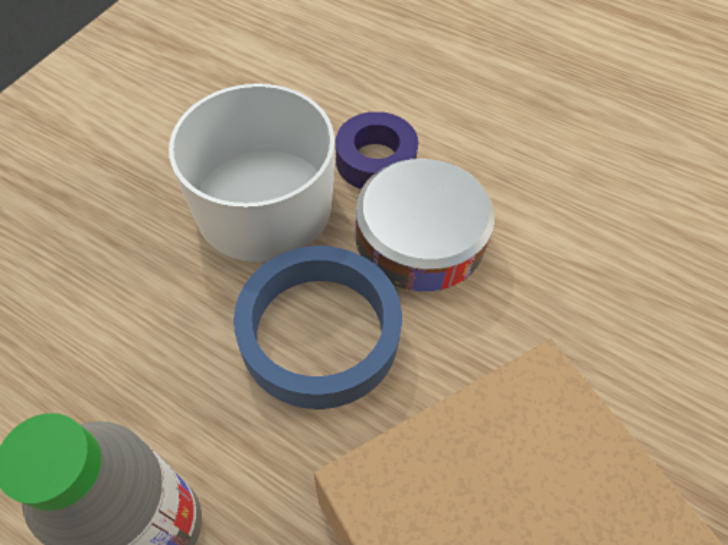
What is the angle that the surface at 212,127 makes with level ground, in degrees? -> 88
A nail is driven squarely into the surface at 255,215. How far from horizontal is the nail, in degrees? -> 1
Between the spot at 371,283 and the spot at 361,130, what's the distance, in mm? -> 130
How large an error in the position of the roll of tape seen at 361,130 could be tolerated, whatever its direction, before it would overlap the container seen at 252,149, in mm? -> 11
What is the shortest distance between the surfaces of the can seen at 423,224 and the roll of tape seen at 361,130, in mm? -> 4
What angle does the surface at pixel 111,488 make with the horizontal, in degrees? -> 65
